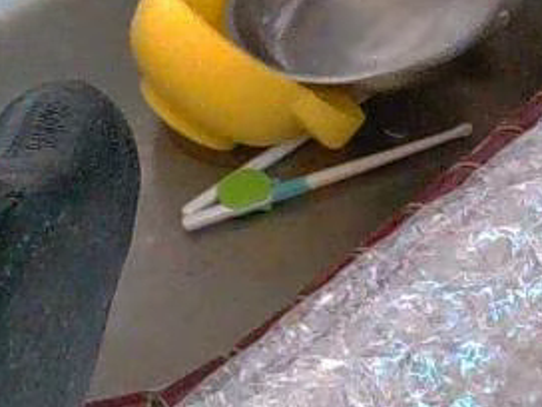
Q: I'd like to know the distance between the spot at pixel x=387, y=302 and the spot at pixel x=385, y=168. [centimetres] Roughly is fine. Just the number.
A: 24
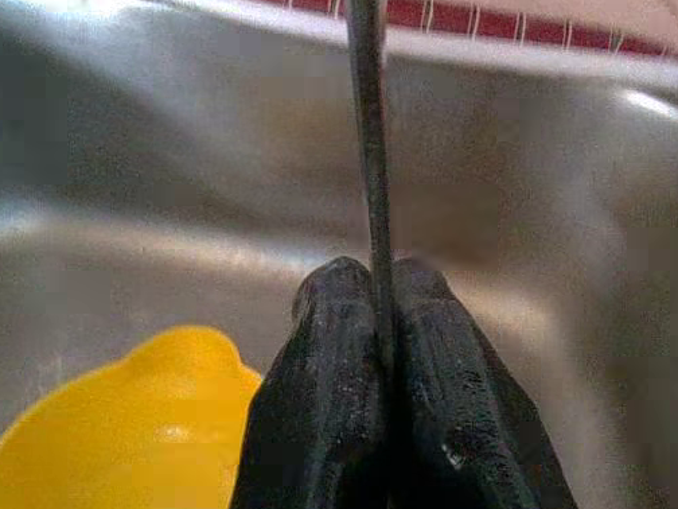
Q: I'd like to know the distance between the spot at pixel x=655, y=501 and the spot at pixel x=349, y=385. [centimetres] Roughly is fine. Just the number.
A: 19
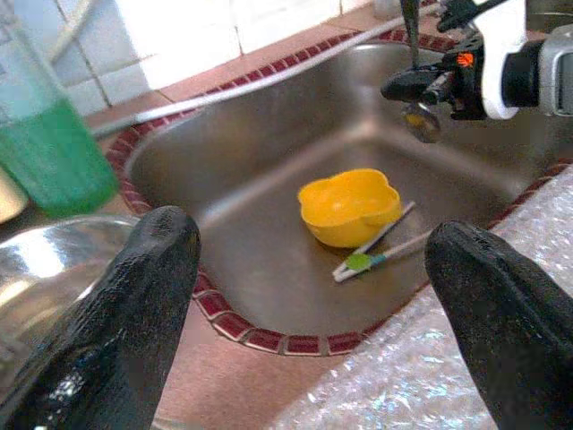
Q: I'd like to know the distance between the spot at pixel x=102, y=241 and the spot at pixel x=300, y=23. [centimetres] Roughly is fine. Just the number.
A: 46
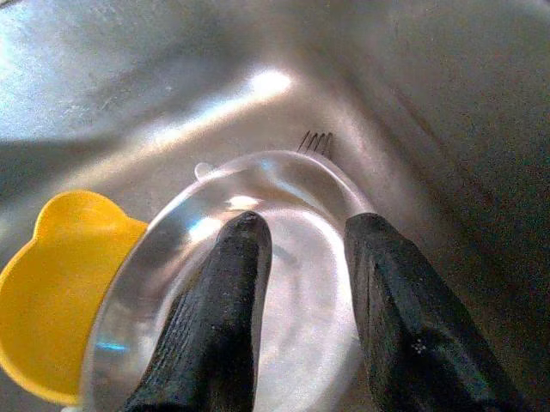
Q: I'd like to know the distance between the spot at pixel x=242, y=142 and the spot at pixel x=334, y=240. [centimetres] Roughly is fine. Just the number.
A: 14
